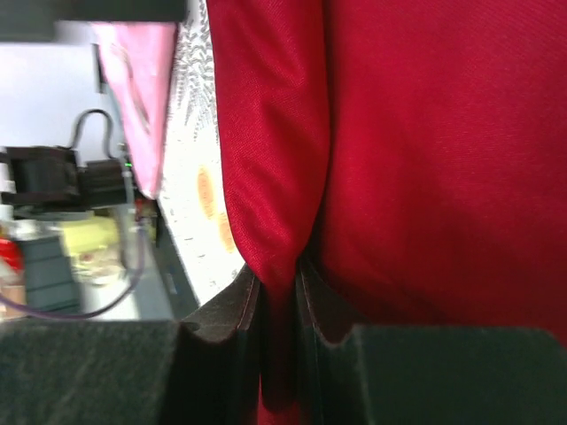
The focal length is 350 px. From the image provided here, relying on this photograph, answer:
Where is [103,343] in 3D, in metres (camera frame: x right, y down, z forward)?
(-0.017, 0.012, 0.033)

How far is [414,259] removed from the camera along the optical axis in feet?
0.322

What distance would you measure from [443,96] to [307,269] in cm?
6.7

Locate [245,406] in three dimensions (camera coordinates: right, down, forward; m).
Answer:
(-0.008, 0.039, 0.071)

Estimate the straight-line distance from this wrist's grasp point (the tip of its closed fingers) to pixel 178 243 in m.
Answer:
0.220

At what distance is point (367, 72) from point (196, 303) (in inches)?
10.78

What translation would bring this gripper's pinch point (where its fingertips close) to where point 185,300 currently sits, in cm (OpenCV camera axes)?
(-10.0, 6.8, 21.1)

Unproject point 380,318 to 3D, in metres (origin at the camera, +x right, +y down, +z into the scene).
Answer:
(0.031, 0.033, 0.112)

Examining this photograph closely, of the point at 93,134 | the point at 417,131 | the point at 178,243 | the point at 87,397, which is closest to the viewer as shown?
the point at 87,397

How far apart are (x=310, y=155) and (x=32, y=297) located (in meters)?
2.399

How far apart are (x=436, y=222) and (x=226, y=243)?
162 mm

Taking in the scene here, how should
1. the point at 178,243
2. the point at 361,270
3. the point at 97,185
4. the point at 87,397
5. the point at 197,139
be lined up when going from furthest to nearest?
the point at 97,185
the point at 178,243
the point at 197,139
the point at 361,270
the point at 87,397

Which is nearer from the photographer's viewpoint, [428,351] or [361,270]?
[428,351]

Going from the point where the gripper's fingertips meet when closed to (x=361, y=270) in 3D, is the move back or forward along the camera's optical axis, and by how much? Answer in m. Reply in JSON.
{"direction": "back", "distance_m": 0.033}

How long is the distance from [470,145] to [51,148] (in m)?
0.449

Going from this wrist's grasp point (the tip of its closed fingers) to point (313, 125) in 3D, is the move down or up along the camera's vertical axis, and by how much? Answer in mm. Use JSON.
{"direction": "up", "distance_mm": 48}

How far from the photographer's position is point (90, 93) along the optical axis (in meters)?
0.664

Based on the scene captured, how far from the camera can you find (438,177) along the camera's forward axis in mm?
88

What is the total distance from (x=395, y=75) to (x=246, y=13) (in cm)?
5.3

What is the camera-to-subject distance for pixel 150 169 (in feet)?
1.176

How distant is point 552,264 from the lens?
0.226 ft

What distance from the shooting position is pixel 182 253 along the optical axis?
0.339 m

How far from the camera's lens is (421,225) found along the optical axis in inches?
3.73

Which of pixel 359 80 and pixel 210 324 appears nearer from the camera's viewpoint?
pixel 210 324

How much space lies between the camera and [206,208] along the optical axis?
25.4 cm

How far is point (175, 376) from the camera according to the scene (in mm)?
36

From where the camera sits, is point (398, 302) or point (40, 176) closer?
point (398, 302)
